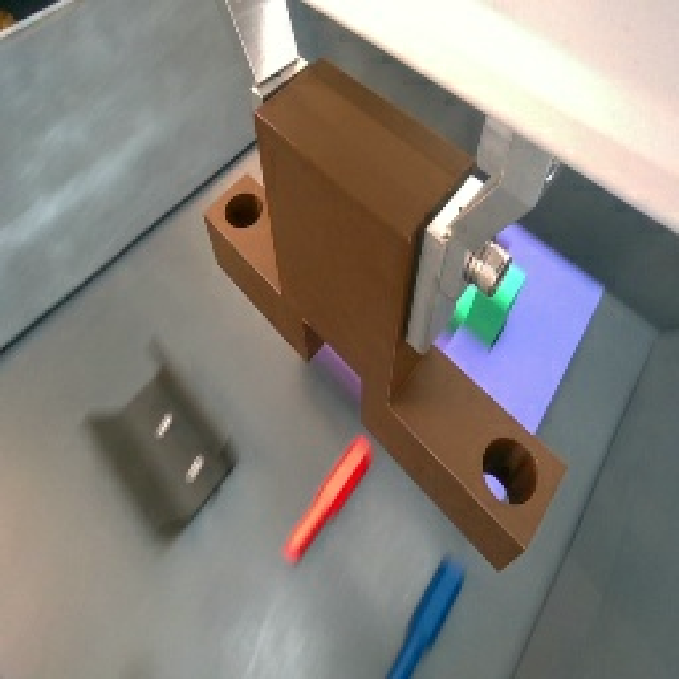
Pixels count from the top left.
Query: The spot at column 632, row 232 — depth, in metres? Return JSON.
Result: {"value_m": 0.46}
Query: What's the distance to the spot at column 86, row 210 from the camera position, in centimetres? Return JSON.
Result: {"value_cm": 50}
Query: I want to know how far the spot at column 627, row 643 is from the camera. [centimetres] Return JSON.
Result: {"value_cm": 30}
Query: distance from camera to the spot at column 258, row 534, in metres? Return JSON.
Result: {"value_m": 0.39}
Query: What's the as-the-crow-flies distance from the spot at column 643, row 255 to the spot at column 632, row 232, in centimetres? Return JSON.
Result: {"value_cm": 2}
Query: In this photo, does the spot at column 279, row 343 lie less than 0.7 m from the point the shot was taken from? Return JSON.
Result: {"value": true}
